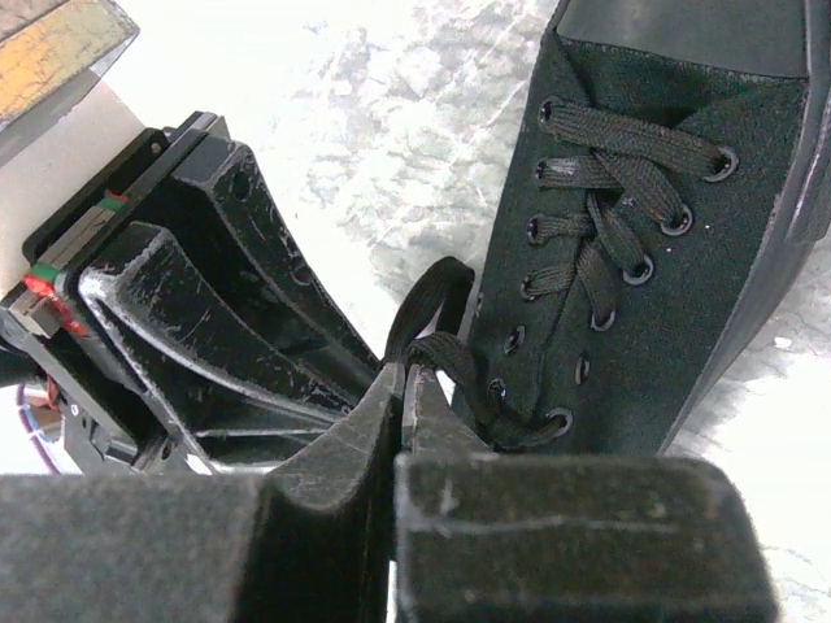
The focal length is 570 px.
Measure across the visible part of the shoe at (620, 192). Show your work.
Actual span: about 8.7 cm
Edge pixels: (518, 140), (791, 281)
Span in the image = sqrt((791 - 518)^2 + (281 - 140)^2) = 307 px
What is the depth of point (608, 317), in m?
0.157
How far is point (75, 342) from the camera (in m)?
0.139
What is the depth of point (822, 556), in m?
0.176
